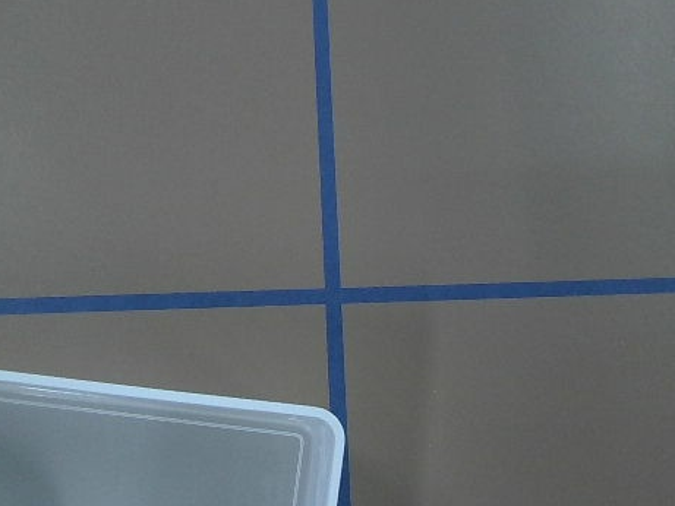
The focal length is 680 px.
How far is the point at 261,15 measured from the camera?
0.460m

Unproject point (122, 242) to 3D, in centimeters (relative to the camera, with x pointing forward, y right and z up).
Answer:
(41.9, -13.2, 0.7)

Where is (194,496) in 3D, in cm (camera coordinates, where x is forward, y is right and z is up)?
(38.6, -8.2, -14.0)

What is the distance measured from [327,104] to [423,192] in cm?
8.6

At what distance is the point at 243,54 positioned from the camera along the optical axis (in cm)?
45.3

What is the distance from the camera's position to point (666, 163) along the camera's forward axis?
45.2 centimetres

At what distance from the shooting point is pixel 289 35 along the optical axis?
458mm

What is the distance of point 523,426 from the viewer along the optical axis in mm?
407

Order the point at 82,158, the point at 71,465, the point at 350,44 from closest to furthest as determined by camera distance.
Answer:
the point at 71,465 < the point at 82,158 < the point at 350,44

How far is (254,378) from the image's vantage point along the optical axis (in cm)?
40.5

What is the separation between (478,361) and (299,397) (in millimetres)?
111

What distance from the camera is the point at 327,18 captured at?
46.2 centimetres

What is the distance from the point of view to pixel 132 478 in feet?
1.268

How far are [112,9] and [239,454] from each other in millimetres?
299

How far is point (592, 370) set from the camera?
0.418 meters

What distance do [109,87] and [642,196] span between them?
0.352 meters

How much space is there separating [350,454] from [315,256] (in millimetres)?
121

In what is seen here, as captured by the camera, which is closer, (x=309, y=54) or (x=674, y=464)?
(x=674, y=464)

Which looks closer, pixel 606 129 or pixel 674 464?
pixel 674 464

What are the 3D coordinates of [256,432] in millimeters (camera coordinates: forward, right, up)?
(396, -47, -105)

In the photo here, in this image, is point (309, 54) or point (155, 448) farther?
point (309, 54)

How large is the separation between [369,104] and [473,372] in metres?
0.185

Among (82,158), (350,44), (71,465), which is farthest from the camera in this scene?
(350,44)
